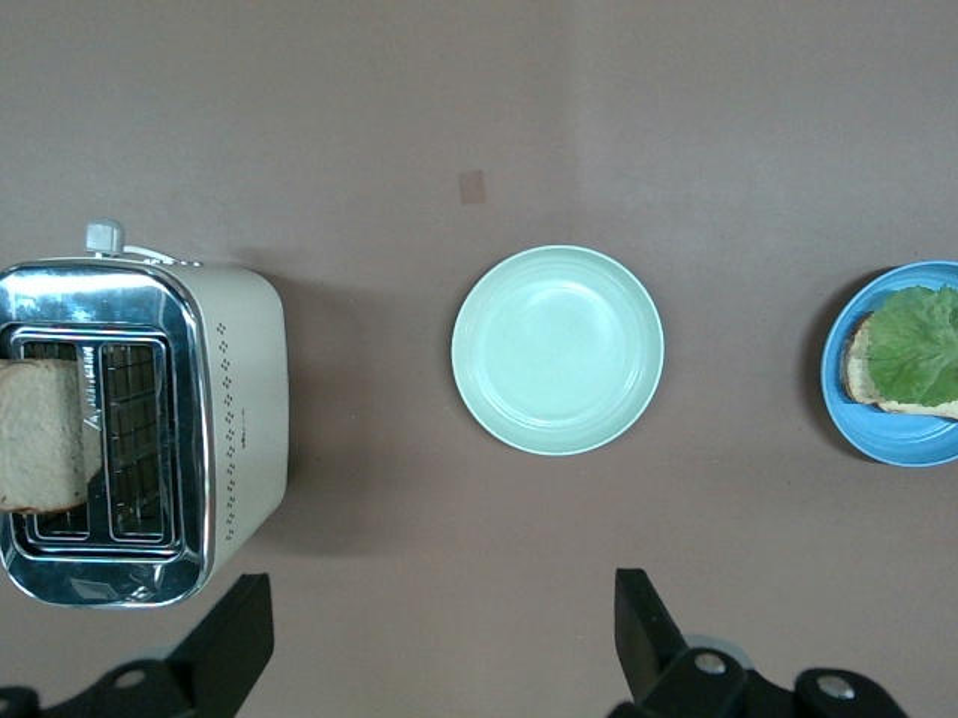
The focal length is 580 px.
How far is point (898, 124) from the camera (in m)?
0.536
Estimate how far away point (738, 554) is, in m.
0.596
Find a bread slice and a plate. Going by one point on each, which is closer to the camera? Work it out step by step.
Bread slice: at (41, 425), depth ≈ 37.6 cm
Plate: at (557, 335), depth ≈ 55.6 cm
Comparison: 37.6 < 55.6
Answer: bread slice
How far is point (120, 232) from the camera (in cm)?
43.1
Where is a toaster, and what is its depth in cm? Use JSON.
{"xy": [174, 343], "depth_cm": 38.2}
